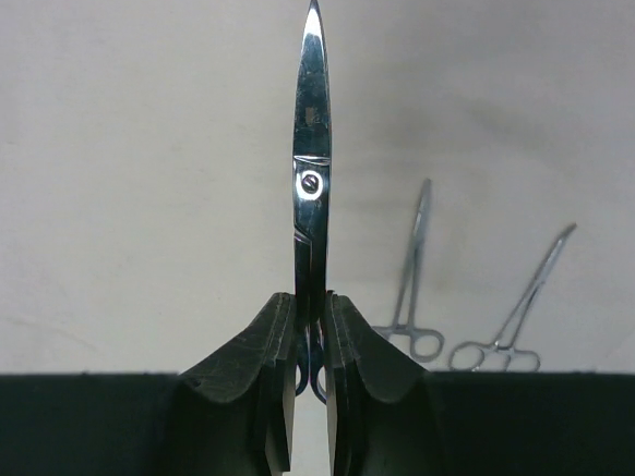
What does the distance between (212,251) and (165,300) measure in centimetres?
4.7

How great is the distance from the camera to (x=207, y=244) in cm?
24.3

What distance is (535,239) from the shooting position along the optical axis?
0.809 feet

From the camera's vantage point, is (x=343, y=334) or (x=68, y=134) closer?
(x=343, y=334)

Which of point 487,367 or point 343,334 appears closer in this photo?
point 343,334

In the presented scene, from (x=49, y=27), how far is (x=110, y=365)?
0.673ft

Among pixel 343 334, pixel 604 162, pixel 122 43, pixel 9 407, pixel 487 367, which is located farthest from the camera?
pixel 487 367

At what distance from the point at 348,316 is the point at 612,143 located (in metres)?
0.19

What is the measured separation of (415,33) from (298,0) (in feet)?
0.18

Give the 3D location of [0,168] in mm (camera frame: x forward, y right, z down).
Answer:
(218, -164, -36)

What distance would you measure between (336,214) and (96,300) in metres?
0.16

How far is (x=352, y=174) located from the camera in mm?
225

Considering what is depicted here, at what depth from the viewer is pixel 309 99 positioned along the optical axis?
11.3 cm

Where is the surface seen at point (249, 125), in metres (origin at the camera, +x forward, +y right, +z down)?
(0.211, -0.033, -0.055)

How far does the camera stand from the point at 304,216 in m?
0.12

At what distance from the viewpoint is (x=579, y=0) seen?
0.19 m

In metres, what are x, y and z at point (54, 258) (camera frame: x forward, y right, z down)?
(0.245, -0.153, 0.012)

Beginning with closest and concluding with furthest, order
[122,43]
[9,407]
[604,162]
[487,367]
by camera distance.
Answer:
[9,407], [122,43], [604,162], [487,367]

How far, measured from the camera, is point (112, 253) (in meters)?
0.24

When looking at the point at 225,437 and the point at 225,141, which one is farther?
the point at 225,141

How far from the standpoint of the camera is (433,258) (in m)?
0.25

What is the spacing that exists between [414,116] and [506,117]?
1.82 inches

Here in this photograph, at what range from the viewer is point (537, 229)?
9.59 inches
